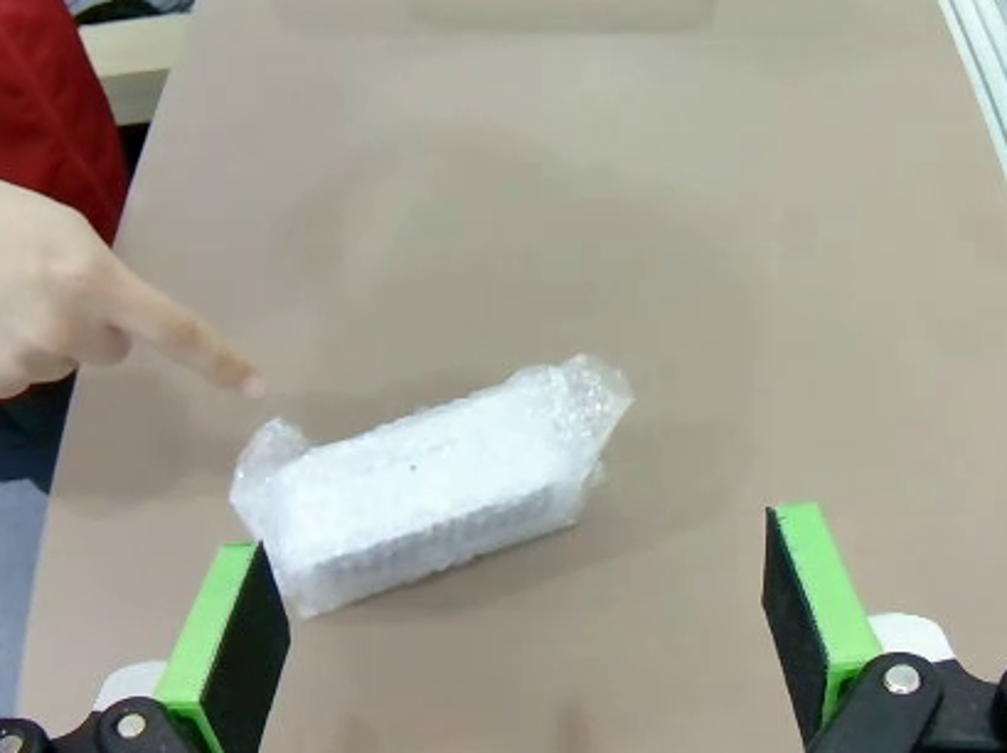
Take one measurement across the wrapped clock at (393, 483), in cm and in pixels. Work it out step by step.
Physical span ≈ 17.7 cm
Edges: (252, 533), (630, 400)
Apparent span = √((630 − 252)² + (533 − 400)²) = 401 px
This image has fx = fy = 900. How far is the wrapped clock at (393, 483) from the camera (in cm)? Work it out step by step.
Depth = focal length × physical span / apparent span = 900 × 17.7 / 401 = 39.7 cm
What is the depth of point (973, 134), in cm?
56.9
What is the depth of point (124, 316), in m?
0.35
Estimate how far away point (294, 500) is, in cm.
37.6
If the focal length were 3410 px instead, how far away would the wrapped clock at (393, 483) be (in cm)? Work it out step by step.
Depth = focal length × physical span / apparent span = 3410 × 17.7 / 401 = 150.5 cm
